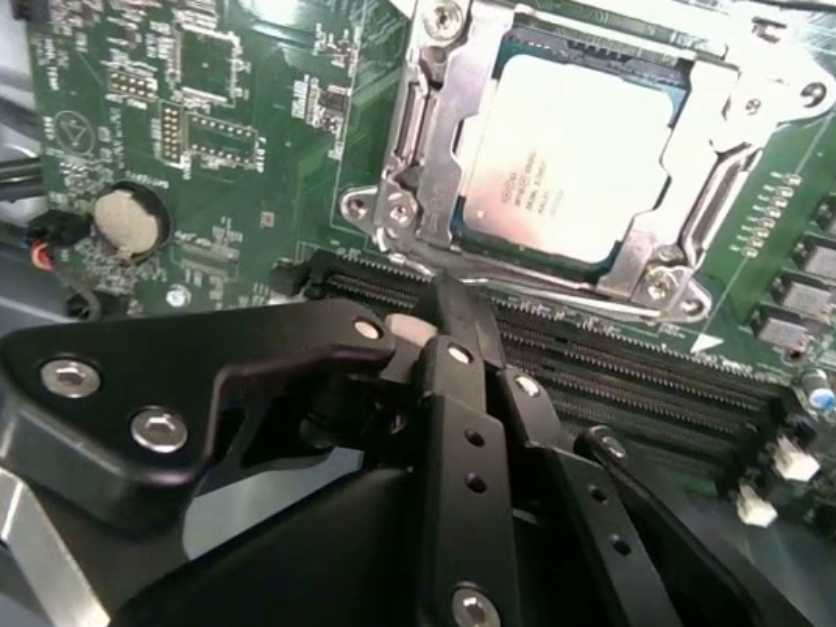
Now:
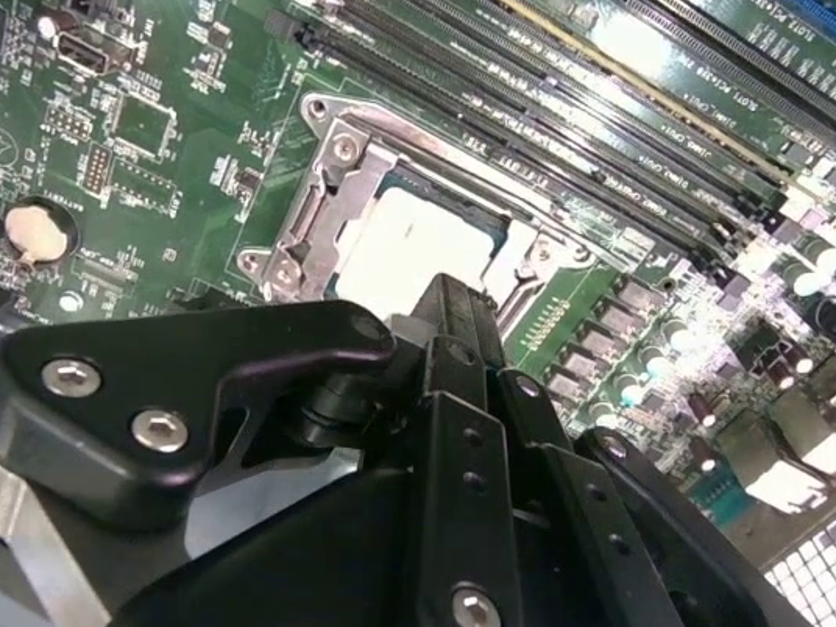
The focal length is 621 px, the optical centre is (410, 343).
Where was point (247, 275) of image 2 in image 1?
[355, 225]
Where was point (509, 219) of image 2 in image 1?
[690, 63]
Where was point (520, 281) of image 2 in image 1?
[719, 156]
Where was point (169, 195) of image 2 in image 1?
[251, 145]
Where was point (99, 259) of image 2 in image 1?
[195, 241]
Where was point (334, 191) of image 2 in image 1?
[439, 84]
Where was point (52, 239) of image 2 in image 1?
[142, 226]
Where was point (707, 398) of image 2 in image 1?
out of view
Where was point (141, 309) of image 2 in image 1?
[250, 291]
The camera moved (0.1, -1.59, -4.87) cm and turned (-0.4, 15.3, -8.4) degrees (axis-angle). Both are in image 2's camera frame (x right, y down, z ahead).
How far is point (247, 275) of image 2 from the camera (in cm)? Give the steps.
In image 1: (355, 225)
Lens distortion: small
Without the rotation = (355, 225) rotated by (0.4, -15.3, 8.4) degrees = (200, 194)
Shift in y = 194 - 275 = -81 px
Pixels from centre = 194 - 343 = -149 px
Depth = (focal length * move down - pixels from centre * move ahead) / shift = (621 * (-1.59) - (-149) * (-4.87)) / (-81) = (-987.39 - 725.63) / (-81) = -1713.02 / (-81) = 21.1 cm
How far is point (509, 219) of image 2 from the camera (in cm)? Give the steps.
In image 1: (690, 63)
Lens distortion: small
Without the rotation = (690, 63) rotated by (0.4, -15.3, 8.4) degrees = (543, 111)
Shift in y = 111 - 219 = -108 px
Pixels from centre = 111 - 343 = -232 px
Depth = (focal length * move down - pixels from centre * move ahead) / shift = (621 * (-1.59) - (-232) * (-4.87)) / (-108) = (-987.39 - 1129.84) / (-108) = -2117.23 / (-108) = 19.6 cm
